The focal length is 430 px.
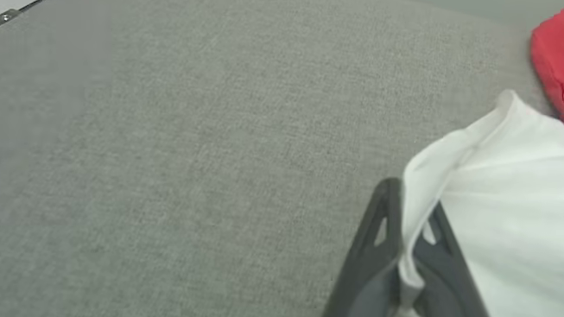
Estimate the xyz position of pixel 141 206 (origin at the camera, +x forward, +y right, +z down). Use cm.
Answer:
(19.9, -5.8, 2.0)

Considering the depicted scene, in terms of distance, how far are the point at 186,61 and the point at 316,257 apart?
156mm

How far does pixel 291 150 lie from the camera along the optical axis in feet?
0.717

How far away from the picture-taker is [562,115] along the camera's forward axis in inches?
9.24

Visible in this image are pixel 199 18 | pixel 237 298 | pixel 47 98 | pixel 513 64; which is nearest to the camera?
pixel 237 298

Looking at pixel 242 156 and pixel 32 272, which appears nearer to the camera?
pixel 32 272

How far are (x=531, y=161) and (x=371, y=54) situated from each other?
171 millimetres

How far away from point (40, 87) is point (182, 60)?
2.94 inches

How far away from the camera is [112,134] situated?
9.14 inches

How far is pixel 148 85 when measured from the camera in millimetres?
259

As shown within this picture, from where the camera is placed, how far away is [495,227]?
11.4cm

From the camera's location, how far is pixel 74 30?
0.309 metres

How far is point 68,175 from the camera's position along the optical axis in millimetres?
214

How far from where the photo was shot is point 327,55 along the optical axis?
279 mm

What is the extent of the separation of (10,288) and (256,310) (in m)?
0.089

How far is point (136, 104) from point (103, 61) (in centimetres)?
5.1

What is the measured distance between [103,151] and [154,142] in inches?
0.88

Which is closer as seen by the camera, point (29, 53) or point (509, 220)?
point (509, 220)

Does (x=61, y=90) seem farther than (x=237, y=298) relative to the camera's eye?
Yes

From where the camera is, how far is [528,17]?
1.749 ft

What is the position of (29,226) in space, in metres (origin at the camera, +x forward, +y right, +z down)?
(0.196, -0.099, 0.028)

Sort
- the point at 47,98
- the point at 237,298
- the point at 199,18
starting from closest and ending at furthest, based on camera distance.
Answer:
the point at 237,298, the point at 47,98, the point at 199,18

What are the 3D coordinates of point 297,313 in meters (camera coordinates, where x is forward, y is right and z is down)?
(0.163, 0.006, 0.059)
